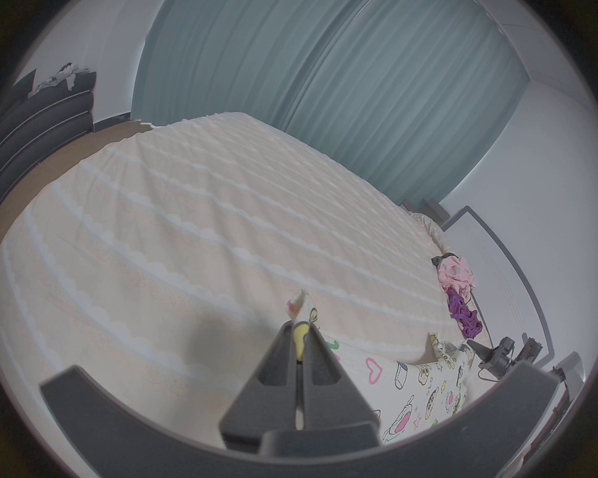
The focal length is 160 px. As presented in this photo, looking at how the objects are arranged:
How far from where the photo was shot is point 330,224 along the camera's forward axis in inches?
15.34

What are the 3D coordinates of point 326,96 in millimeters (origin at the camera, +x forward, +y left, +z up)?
(908, -198, 1011)

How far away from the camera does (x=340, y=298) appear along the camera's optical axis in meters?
0.251

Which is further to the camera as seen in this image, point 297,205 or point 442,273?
point 442,273

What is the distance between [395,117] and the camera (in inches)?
37.08

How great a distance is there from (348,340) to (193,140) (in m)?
0.566

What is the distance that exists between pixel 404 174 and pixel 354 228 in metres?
1.266

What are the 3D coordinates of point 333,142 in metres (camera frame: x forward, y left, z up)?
(1.129, -0.270, 0.755)

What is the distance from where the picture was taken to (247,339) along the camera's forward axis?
5.87 inches

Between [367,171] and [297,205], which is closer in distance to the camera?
[297,205]

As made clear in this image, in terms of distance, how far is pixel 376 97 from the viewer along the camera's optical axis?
0.867 meters

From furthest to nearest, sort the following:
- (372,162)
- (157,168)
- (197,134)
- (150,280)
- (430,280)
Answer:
1. (372,162)
2. (430,280)
3. (197,134)
4. (157,168)
5. (150,280)

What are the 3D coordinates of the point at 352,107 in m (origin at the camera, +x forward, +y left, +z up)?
(0.944, -0.393, 0.956)

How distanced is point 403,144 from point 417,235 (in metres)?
0.807

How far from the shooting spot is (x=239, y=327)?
15.4cm

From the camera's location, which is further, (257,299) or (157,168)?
(157,168)

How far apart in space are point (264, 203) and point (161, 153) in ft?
0.856

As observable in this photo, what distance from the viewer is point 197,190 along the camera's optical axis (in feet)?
0.817

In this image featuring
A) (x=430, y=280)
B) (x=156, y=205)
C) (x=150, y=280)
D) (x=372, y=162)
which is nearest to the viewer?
(x=150, y=280)

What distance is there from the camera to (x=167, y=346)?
10.7 centimetres

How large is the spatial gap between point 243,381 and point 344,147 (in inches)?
55.43

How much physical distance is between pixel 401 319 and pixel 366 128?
4.253 feet

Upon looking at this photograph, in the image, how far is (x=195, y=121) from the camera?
1.474 ft
